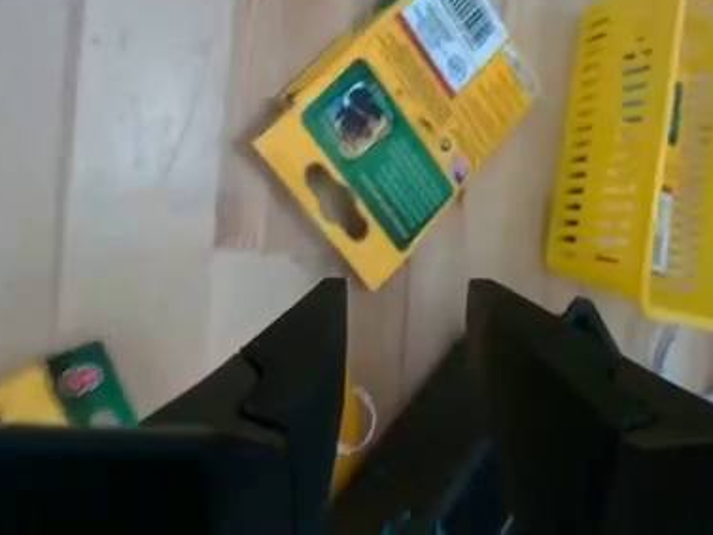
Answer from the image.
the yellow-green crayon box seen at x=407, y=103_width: 0.072 m
